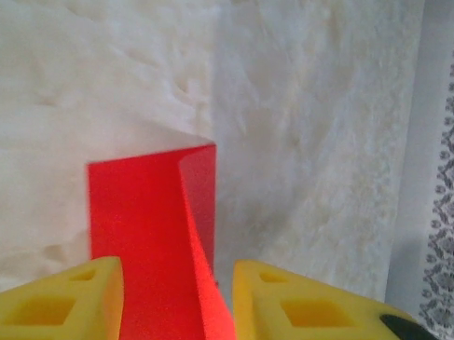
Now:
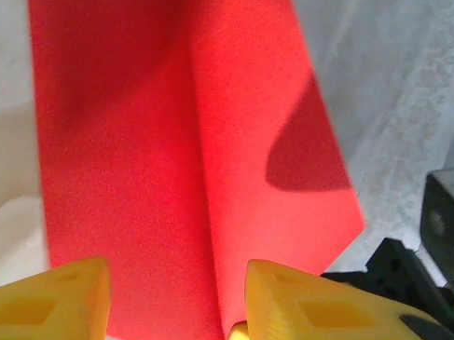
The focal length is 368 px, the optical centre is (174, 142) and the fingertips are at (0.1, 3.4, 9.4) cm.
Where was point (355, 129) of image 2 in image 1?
[292, 240]
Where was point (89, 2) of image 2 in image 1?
[122, 170]
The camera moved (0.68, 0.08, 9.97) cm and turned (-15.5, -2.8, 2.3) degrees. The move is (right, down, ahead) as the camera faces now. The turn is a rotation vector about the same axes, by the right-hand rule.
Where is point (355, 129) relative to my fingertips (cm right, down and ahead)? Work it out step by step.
In image 1: (292, 240)
Lens distortion: small
Corrected for the turn = (292, 240) rotated by (15.5, 2.8, -2.3) degrees = (310, 134)
Shift in x = 310 - 355 = -45 px
Pixels from centre = 310 - 174 = 136 px
Depth = (focal length · move right - pixels from centre · move ahead) / shift = (368 · 0.68 - 136 · 9.97) / (-45) = (250.24 - 1355.92) / (-45) = -1105.68 / (-45) = 24.6 cm
Right of the camera = (x - centre x) · depth / focal length = (355 - 174) · 24.6 / 368 = 12.1 cm
Down from the camera = (y - centre y) · depth / focal length = (129 - 142) · 24.6 / 368 = -0.9 cm
Offset = (right, down, depth) - fingertips = (12.1, -0.9, 24.6) - (0.1, 3.4, 9.4) = (12.0, -4.3, 15.2) cm
Is that point where the fingertips would close? no
